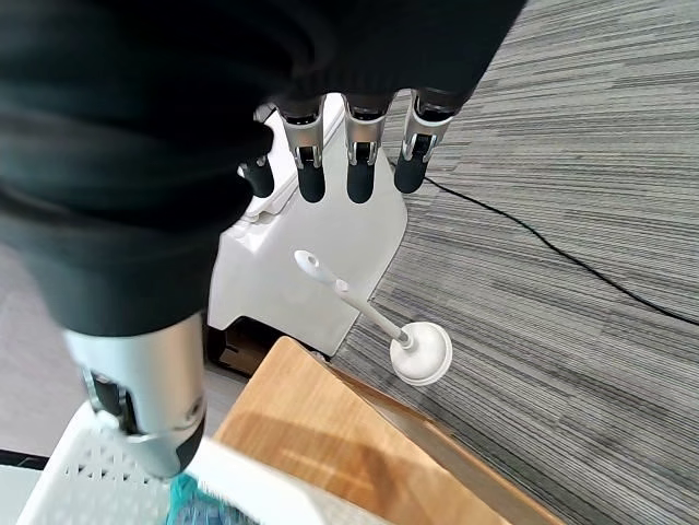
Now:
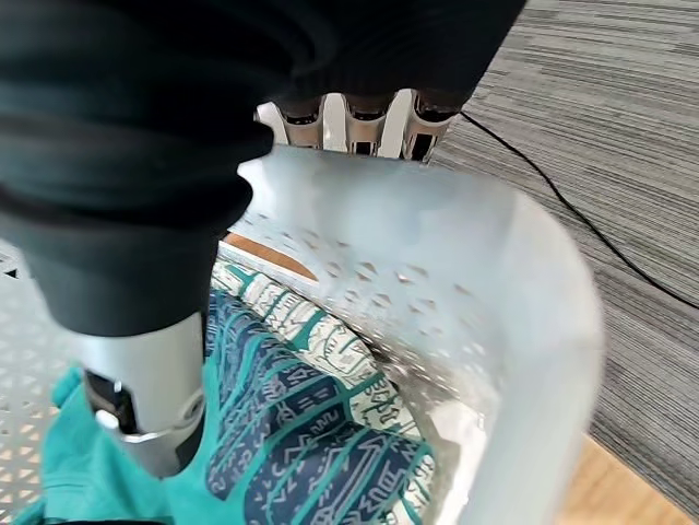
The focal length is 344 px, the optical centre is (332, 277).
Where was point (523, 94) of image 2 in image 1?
[488, 158]
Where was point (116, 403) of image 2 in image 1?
on the gripper
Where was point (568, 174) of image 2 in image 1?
[550, 221]
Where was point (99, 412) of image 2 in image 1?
on the gripper
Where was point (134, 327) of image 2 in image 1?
on the gripper
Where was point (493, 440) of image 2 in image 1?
out of view
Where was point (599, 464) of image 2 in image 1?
out of view
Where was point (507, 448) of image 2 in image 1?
out of view
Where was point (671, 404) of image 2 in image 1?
out of view
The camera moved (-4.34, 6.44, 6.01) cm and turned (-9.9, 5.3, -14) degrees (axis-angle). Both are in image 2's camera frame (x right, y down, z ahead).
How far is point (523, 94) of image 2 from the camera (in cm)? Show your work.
In image 1: (488, 158)
Lens distortion: small
With the camera's turn undone = (488, 158) rotated by (9.9, -5.3, 14) degrees = (492, 134)
Shift in y = 134 − 94 = 40 px
Pixels from centre = 134 − 277 = -143 px
Depth = (focal length × move down − pixels from centre × move ahead) ÷ shift = (344 × 6.44 − (-143) × 6.01) ÷ 40 = (2215.36 − (-859.43)) ÷ 40 = 3074.79 ÷ 40 = 76.9 cm
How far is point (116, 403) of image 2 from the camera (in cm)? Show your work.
In image 1: it moves with the camera, so can't triangulate
Estimated depth ≈ 6.7 cm
